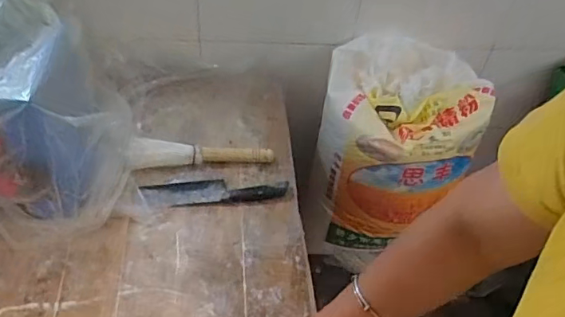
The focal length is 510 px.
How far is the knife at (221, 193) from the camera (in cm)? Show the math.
Edges: (139, 195), (288, 187)
Actual size across the line of sight ≈ 25.8 cm
Size in pixels = √((288 - 139)² + (195 - 187)²) = 149 px
Depth = focal length · actual size / size in pixels = 510 · 25.8 / 149 = 88.3 cm
